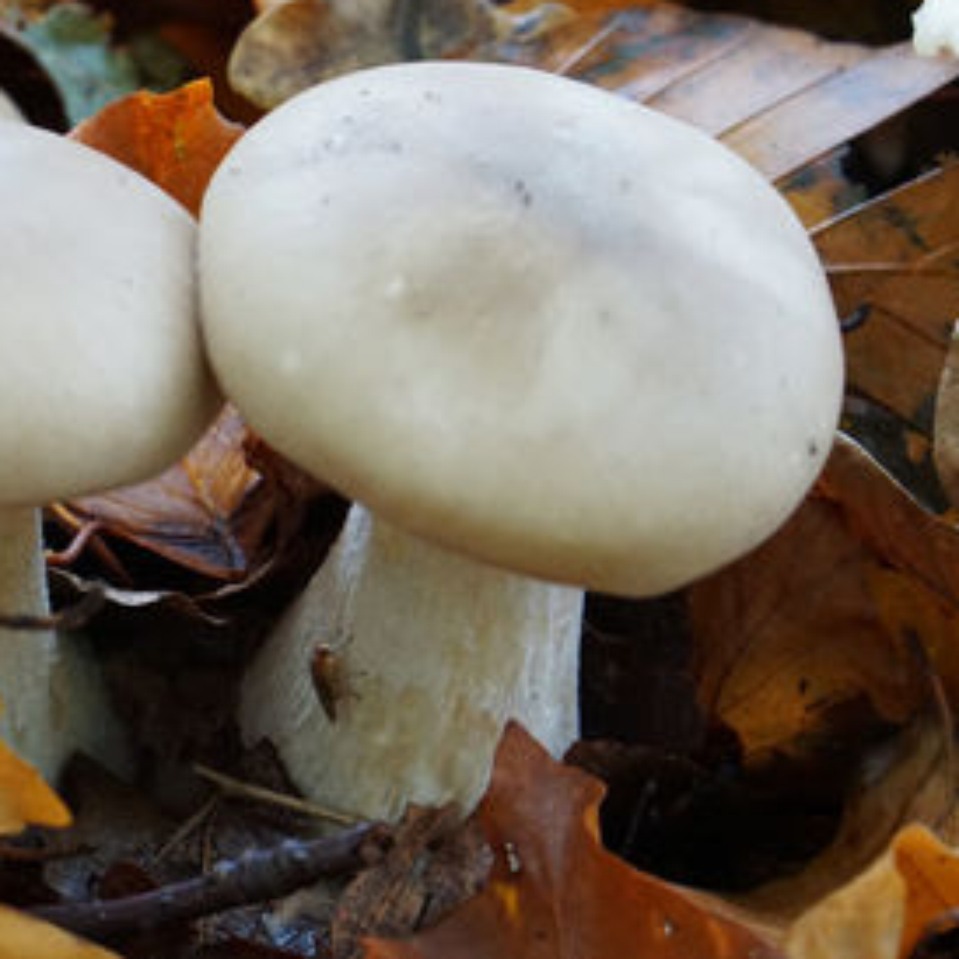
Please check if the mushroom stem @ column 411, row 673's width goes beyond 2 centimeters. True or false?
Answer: true
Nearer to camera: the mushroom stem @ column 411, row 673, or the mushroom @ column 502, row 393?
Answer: Looks like the mushroom.
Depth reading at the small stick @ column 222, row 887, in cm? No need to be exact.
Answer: I'd say 25 centimeters.
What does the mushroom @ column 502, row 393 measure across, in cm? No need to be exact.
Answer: I'd say 6 centimeters.
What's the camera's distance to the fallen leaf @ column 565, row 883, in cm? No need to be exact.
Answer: That's 24 centimeters.
